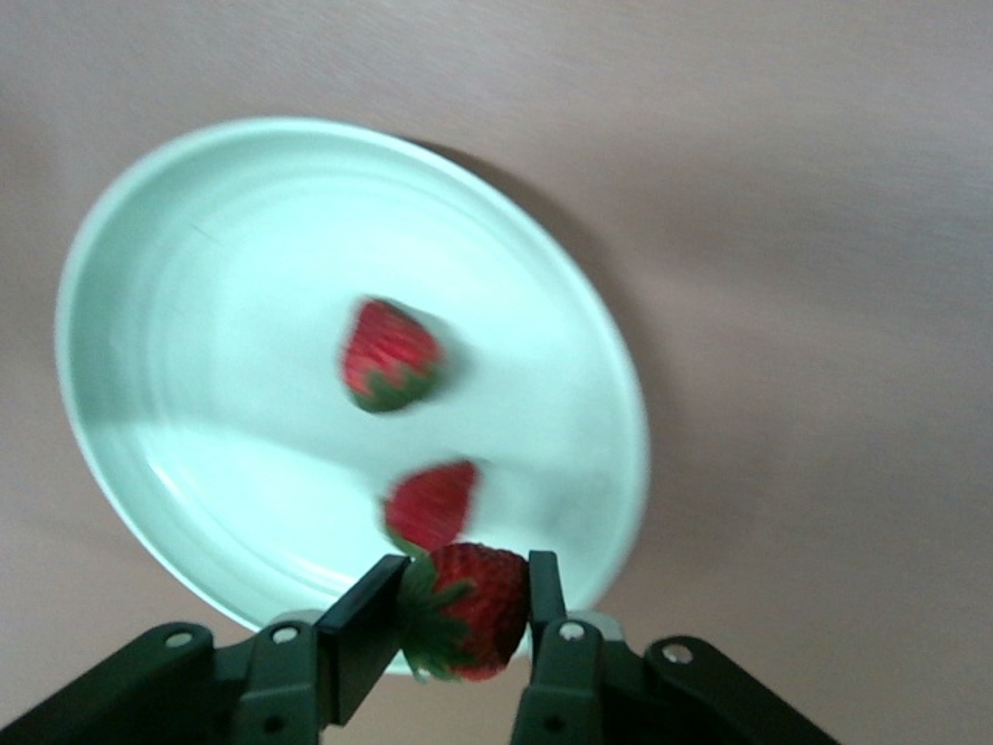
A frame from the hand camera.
A puck slides from the plate at 222,264 horizontally toward the right border of the image. Will it go over the image's central vertical line? Return JSON.
Answer: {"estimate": "yes"}
If something struck the plate at 222,264 on its right as seen in the photo, would the plate at 222,264 move toward the edge or the middle of the frame? Return JSON.
Answer: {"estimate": "the edge"}
